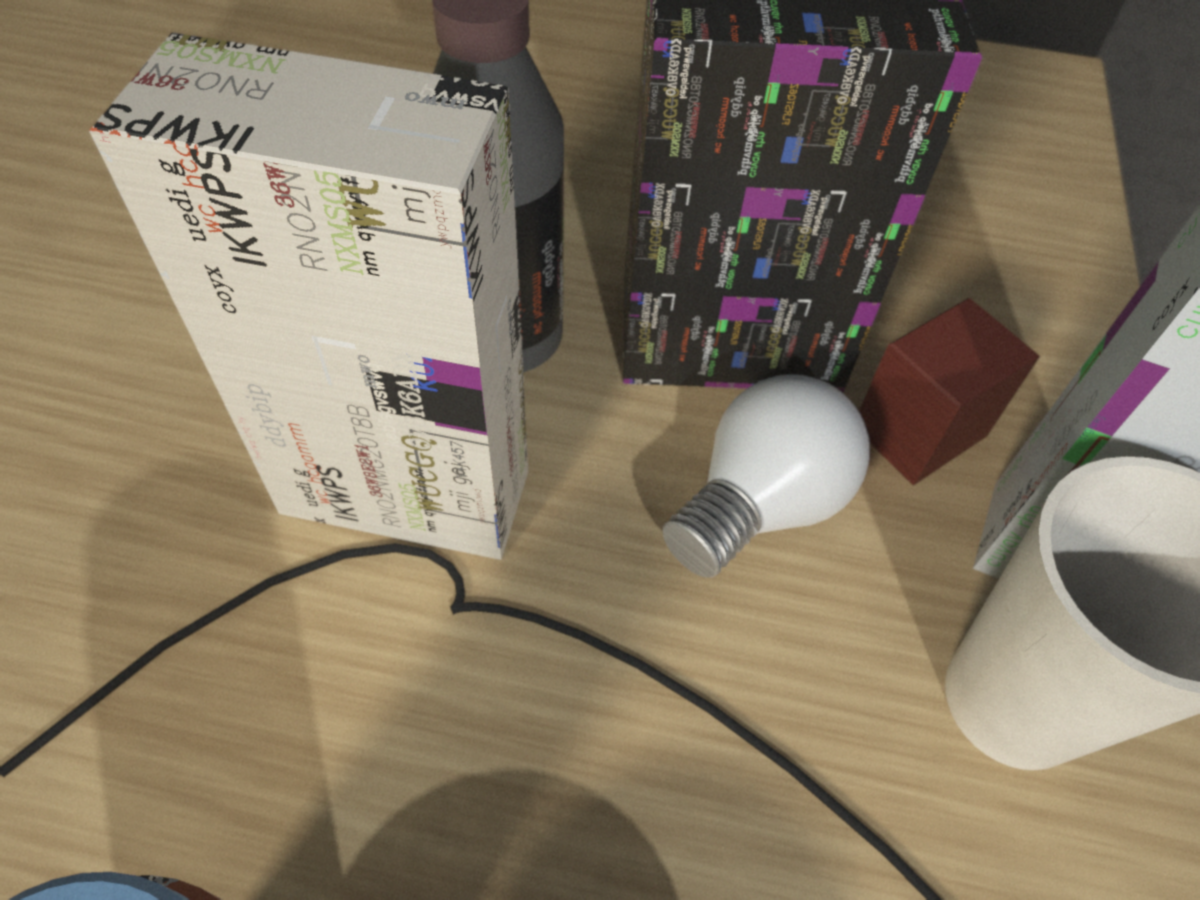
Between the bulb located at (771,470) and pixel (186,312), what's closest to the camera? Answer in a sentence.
Comparing the bulb located at (771,470) and pixel (186,312), the smaller distance from the camera belongs to pixel (186,312).
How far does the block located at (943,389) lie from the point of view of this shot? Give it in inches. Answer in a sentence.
The estimated depth of the block located at (943,389) from the camera is 13.1 inches.
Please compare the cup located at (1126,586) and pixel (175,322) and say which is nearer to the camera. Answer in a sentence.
Weighing the cup located at (1126,586) against pixel (175,322) for camera distance, the nearer is the cup located at (1126,586).
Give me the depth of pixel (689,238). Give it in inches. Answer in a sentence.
The depth of pixel (689,238) is 12.9 inches.
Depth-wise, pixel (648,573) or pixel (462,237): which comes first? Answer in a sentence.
For pixel (648,573) versus pixel (462,237), closer to the camera is pixel (462,237).
